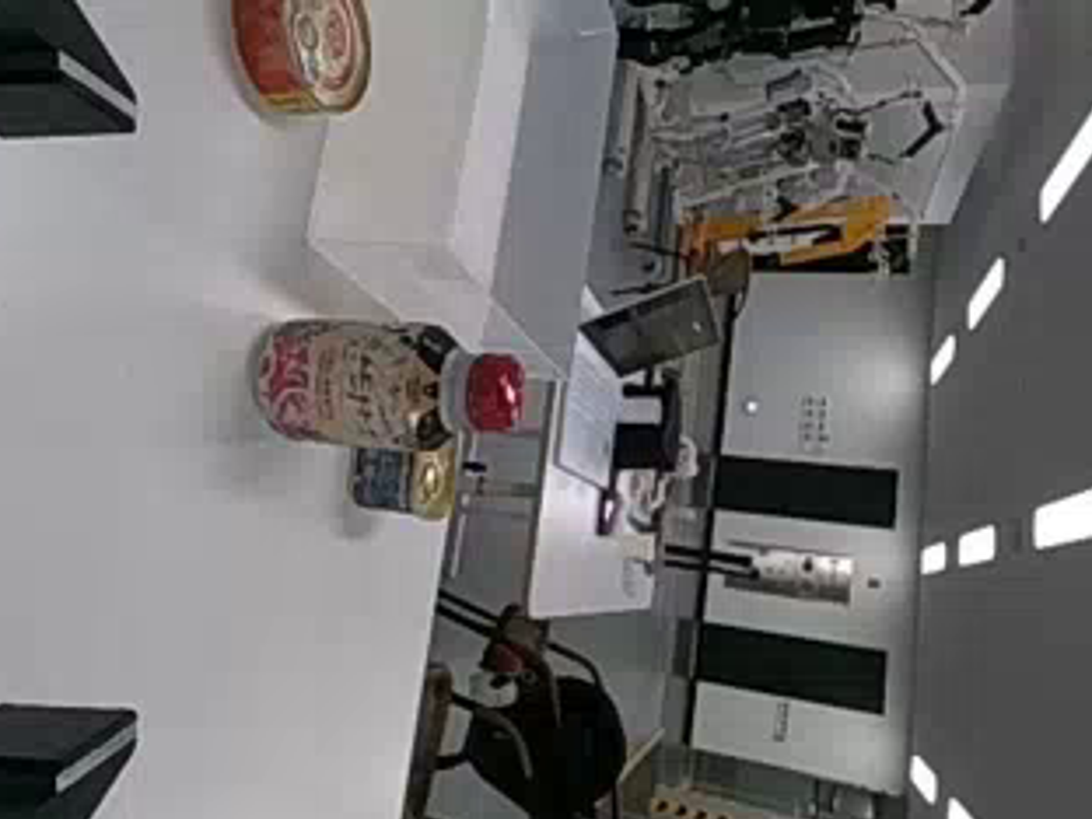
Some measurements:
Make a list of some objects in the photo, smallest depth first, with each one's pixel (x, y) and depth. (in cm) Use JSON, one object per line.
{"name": "soy sauce bottle", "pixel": [407, 386], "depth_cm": 35.5}
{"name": "red tin can", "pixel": [302, 57], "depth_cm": 36.2}
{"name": "white box", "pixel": [379, 99], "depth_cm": 41.7}
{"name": "computer monitor", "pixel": [680, 320], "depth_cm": 137.0}
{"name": "white desk", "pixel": [568, 568], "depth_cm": 141.1}
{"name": "black chair", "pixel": [638, 446], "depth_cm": 162.0}

